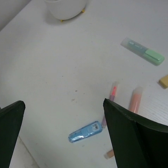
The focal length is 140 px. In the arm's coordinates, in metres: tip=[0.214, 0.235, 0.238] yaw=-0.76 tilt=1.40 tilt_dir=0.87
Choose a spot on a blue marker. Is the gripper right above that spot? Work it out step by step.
Blue marker: at (85, 131)
Where the gripper would land: (95, 134)
Error right in the image ≈ -0.023 m
Error up in the image ≈ 0.007 m
Image right, in the arm's axes = (cos(yaw), sin(yaw)) = (cos(-0.76), sin(-0.76)) = (0.725, -0.689)
Image up, in the arm's axes = (-sin(yaw), cos(yaw)) = (0.689, 0.725)
Move = error right × image right + error up × image up = -0.023 × (0.725, -0.689) + 0.007 × (0.689, 0.725) = (-0.012, 0.021) m
Goal = tip + move = (0.214, 0.235) + (-0.012, 0.021) = (0.202, 0.256) m
Distance to move = √((-0.012)² + 0.021²) = 0.024 m
Lined up (within 0.02 m)? 0.024 ≥ 0.02, so no
